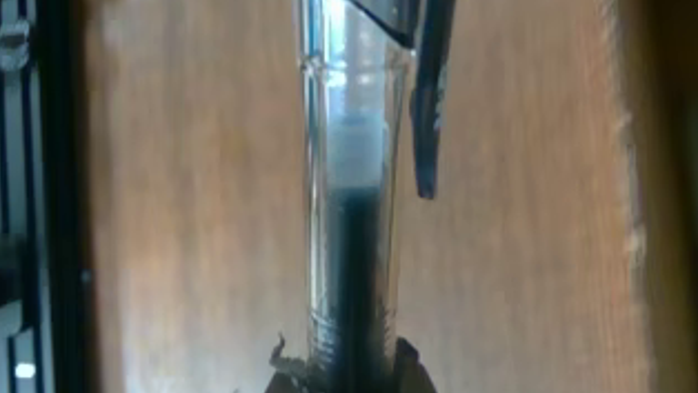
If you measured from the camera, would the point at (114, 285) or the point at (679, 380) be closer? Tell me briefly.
The point at (679, 380) is nearer the lens.
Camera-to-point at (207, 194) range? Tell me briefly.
I'd estimate 12.4 inches.
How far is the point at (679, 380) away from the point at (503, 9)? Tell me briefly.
5.5 inches
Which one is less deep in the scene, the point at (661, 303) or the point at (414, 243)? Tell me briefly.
That's the point at (661, 303).
